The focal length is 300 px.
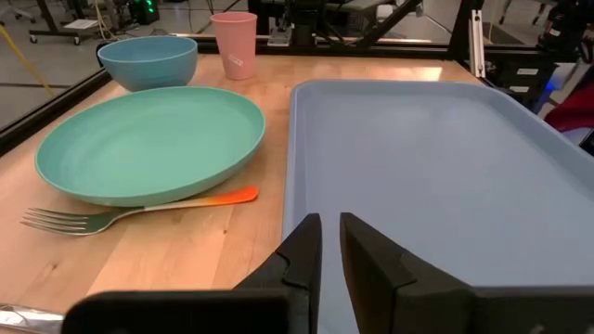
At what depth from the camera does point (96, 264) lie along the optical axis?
25.6cm

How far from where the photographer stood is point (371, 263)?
0.071m

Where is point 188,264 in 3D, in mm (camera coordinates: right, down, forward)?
(-95, 82, 258)

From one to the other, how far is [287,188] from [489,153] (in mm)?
286

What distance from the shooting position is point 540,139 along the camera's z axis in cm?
40.6

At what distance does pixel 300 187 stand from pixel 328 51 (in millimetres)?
510

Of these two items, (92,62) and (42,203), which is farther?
(92,62)

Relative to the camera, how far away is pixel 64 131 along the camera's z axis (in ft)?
1.203

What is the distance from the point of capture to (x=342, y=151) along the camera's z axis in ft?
1.310

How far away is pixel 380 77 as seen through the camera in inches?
24.57

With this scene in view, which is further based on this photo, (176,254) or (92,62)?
(92,62)

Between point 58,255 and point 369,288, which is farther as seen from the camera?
point 58,255

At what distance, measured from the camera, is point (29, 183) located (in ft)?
1.104

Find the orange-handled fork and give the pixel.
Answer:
(102, 220)

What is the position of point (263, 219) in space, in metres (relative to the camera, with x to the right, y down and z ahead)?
(-0.037, 0.049, 0.302)

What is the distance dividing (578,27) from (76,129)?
3.289 ft

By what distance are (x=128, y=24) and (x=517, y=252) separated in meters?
5.300

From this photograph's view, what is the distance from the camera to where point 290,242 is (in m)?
0.081
